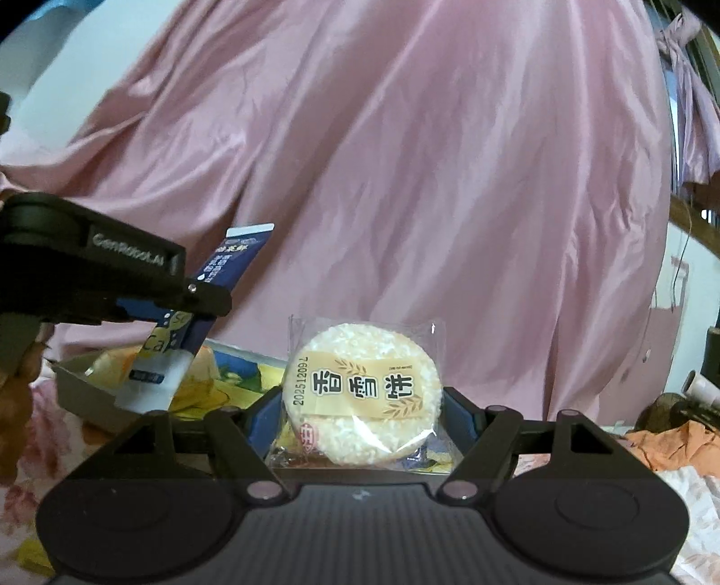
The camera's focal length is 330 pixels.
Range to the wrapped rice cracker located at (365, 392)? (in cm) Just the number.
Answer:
12.6
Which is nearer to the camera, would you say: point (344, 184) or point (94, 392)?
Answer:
point (94, 392)
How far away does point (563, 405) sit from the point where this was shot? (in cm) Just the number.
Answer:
49.0
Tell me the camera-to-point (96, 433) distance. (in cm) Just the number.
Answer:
18.9
